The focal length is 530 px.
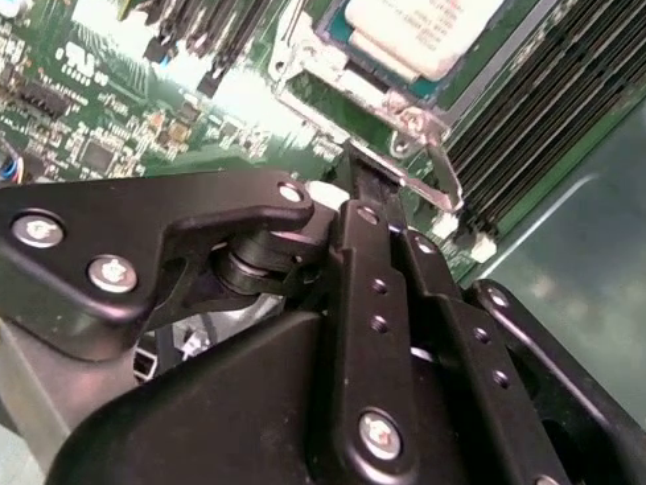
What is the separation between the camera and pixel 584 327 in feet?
0.56

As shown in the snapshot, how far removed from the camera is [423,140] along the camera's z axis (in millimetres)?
201

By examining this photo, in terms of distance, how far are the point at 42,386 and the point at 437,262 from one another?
0.09 meters

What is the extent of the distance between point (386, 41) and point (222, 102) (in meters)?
0.07

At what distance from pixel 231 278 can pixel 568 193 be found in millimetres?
154

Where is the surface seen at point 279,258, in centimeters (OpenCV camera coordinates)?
(-0.9, 0.3, 11.5)

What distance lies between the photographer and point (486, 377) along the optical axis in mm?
87

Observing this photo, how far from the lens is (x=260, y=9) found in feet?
0.58

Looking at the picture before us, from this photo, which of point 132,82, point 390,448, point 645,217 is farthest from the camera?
point 132,82

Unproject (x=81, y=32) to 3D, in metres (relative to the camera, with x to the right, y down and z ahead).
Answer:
(-0.088, -0.077, 0.186)

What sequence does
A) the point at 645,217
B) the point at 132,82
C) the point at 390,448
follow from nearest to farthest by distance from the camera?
the point at 390,448, the point at 645,217, the point at 132,82

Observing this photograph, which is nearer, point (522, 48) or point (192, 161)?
point (522, 48)

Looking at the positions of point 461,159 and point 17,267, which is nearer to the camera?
point 17,267

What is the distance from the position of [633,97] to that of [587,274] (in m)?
0.07

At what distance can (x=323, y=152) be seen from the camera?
8.24 inches

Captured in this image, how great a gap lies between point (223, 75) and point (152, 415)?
15.6 cm

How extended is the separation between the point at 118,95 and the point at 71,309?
15.4cm

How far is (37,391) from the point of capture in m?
0.07

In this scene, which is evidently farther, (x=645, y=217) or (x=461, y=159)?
(x=461, y=159)

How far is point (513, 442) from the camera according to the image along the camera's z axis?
75 millimetres

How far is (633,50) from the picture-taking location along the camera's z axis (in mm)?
182

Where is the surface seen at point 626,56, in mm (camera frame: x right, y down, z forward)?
(109, -67, 183)

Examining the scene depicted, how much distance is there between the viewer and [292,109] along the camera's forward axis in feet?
0.66
